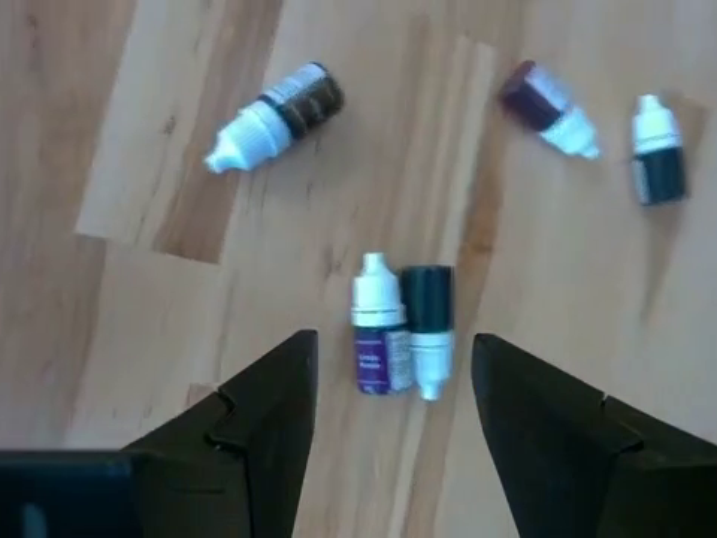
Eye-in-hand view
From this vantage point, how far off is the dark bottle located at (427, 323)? Approximately 6.7 inches.
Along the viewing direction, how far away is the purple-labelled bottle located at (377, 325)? Somewhere near 6.4 inches.
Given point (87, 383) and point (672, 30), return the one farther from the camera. Looks like point (672, 30).
